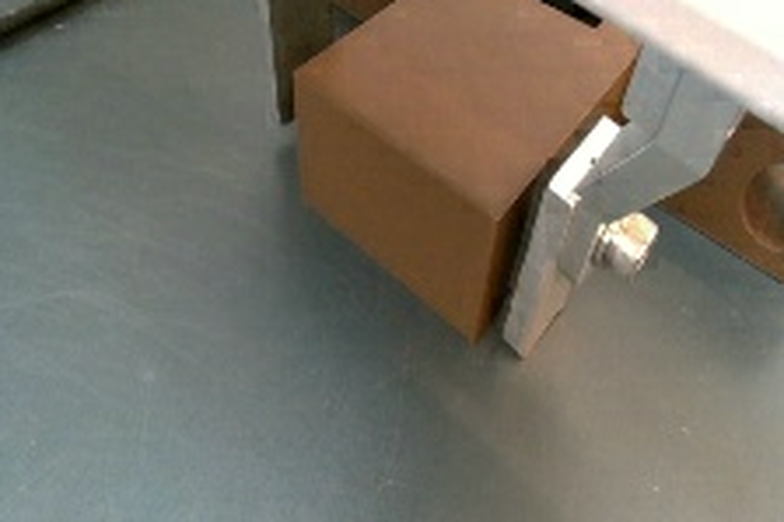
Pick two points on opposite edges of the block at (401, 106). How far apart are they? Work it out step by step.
Real size ≈ 5.9 cm
Edges: (317, 61), (538, 181)
Apparent size = √((538 − 317)² + (181 − 61)²) = 251 px
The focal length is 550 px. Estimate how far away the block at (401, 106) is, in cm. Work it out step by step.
Depth = focal length × real size / apparent size = 550 × 5.9 / 251 = 12.9 cm
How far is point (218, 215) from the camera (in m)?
0.15
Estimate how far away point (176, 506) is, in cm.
10.9
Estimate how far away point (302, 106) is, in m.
0.14
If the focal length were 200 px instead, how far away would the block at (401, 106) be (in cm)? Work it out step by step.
Depth = focal length × real size / apparent size = 200 × 5.9 / 251 = 4.7 cm
